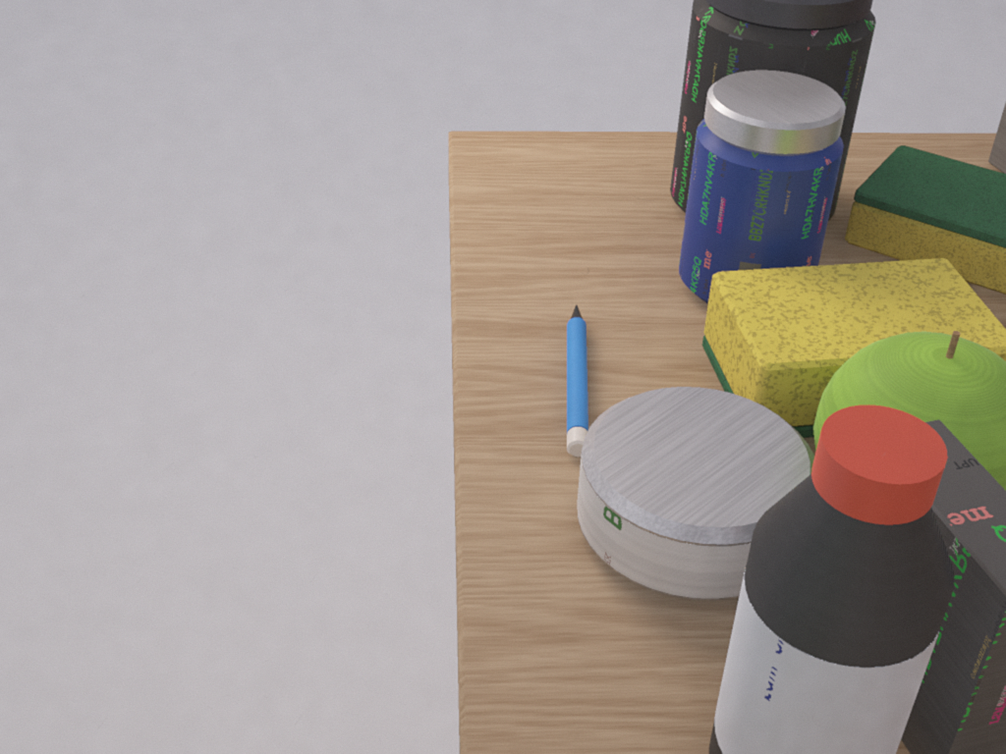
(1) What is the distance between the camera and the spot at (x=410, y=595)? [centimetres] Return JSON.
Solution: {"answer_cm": 155.0}
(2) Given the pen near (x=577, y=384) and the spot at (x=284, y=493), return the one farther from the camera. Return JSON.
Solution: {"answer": "spot at (x=284, y=493)"}
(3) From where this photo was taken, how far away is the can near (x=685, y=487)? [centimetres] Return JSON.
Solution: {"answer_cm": 42.2}
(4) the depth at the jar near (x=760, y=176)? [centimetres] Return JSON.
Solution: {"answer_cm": 52.2}
